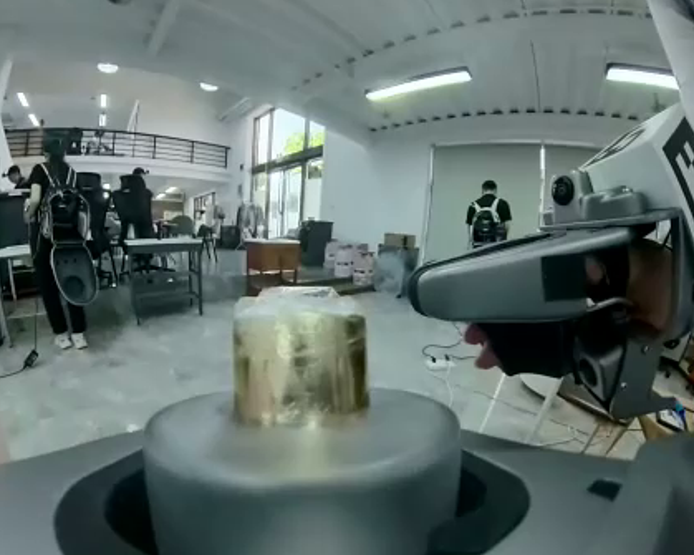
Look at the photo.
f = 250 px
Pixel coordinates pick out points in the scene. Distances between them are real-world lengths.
Between the spot at (421, 144) and the spot at (429, 237), the distance is 6ft.
The vector from the spot at (476, 161) to the spot at (428, 328) has a length of 11ft.
Along the camera's viewing axis, the spot at (136, 274) is 7ft out.
The z-distance from the camera to the spot at (428, 328) is 10ft.
